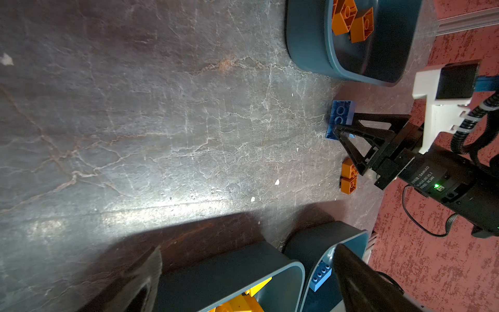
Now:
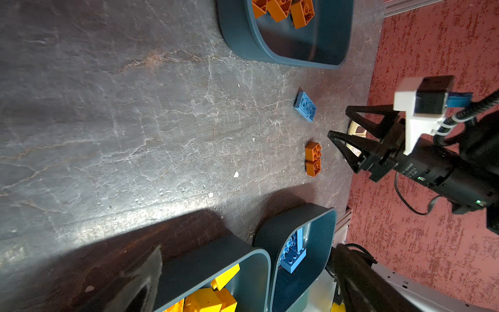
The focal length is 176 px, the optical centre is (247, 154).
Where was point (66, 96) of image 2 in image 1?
[154, 92]
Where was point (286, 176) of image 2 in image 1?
[321, 190]
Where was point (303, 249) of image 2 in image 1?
[329, 269]
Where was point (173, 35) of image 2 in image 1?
[245, 43]
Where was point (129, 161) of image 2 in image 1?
[192, 157]
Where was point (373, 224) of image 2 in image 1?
[401, 254]
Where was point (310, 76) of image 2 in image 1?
[357, 91]
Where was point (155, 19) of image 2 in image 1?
[233, 27]
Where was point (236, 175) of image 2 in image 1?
[277, 182]
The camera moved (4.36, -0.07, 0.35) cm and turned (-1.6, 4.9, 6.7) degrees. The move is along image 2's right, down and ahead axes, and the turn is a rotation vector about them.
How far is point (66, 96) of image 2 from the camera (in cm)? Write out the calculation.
Match in image 1: (154, 92)
Lens distortion: small
Without the rotation = (154, 92) rotated by (1.6, -4.9, -6.7) degrees = (125, 96)
Shift in x = 125 - 66 = 59 px
Pixels from centre = 125 - 247 = -122 px
Depth = (focal length * move right - pixels from centre * move ahead) / shift = (176 * 4.36 - (-122) * 0.35) / 59 = (767.36 - (-42.7)) / 59 = 810.06 / 59 = 13.7 cm
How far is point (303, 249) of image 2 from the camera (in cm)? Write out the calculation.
Match in image 1: (329, 269)
Lens distortion: small, but non-square pixels can throw off triangulation
Estimated depth ~ 41.8 cm
